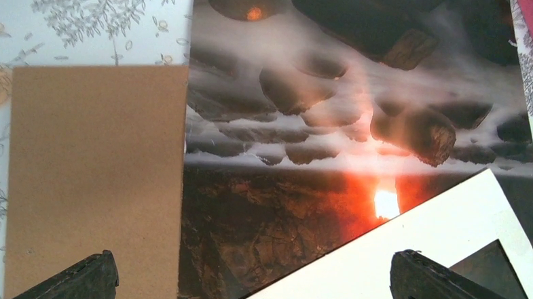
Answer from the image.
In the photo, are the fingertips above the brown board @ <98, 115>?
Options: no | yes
no
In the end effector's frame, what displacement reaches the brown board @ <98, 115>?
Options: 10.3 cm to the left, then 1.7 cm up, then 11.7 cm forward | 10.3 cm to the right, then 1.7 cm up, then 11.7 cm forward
10.3 cm to the left, then 1.7 cm up, then 11.7 cm forward
